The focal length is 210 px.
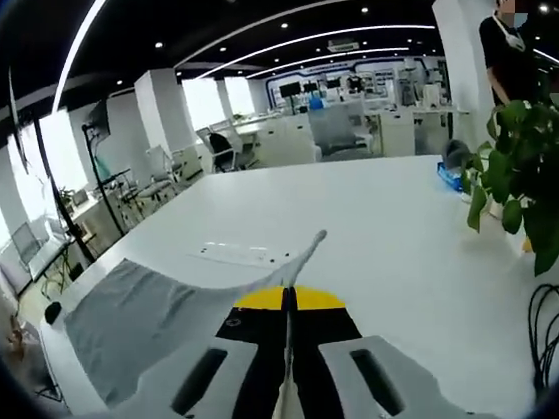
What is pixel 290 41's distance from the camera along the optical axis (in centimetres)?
387.0

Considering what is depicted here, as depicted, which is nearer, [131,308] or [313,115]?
[131,308]

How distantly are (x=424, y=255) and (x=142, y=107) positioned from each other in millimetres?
5111

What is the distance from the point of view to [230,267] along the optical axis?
1.447 feet

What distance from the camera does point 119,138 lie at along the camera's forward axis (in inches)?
138.65

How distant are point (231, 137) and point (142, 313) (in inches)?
102.31

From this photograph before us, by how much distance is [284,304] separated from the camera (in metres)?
0.095

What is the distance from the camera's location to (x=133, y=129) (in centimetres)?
380.5

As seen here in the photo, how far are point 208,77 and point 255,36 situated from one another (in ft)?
7.117

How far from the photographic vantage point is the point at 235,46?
3869mm

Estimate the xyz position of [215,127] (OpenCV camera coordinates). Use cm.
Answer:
(-87.1, -109.3, 261.7)

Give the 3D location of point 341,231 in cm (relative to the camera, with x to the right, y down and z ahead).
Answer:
(13.9, 5.1, 46.2)

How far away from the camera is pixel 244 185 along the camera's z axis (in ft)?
2.860

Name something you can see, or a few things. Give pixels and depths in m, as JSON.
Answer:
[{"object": "table", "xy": [393, 229], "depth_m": 0.415}]

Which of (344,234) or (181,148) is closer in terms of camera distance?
(344,234)

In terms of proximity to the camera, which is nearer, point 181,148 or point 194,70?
point 181,148

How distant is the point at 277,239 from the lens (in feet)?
1.624

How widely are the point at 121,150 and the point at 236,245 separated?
4785 mm
